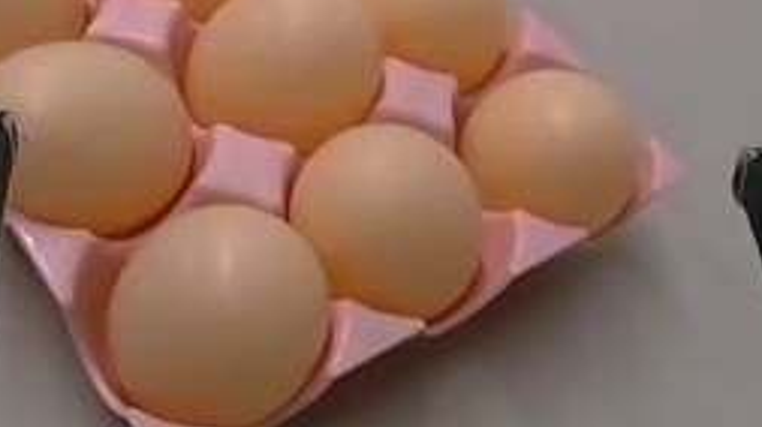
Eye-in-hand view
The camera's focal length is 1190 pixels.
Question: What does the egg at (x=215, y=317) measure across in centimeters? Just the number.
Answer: 4.0

